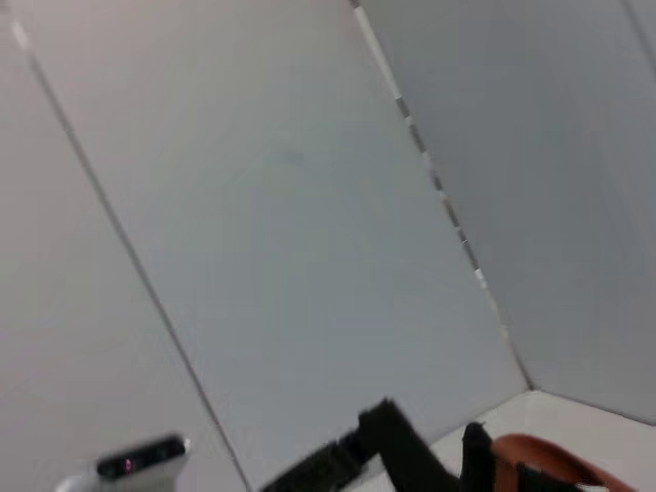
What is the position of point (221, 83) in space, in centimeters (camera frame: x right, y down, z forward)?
(-13.9, -20.2, 76.6)

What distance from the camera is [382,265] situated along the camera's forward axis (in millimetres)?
818

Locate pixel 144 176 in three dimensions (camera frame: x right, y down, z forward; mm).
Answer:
(-227, -84, 742)

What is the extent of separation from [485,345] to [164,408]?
42.9 centimetres

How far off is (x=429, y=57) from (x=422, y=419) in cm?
46.4

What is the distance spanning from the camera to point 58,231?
71.8 centimetres

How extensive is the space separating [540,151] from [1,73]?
59.5 cm

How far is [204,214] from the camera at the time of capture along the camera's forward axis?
0.759m

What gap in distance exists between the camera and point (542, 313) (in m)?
0.749

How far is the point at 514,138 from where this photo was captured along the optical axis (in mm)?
651

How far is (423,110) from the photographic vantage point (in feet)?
2.608

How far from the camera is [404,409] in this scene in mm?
825

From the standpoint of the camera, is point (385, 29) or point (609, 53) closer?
point (609, 53)

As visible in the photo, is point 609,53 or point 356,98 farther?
point 356,98

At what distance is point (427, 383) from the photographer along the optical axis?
83.5 cm

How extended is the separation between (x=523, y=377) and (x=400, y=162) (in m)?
0.343

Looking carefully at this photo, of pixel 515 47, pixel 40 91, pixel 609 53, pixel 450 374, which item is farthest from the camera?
pixel 450 374

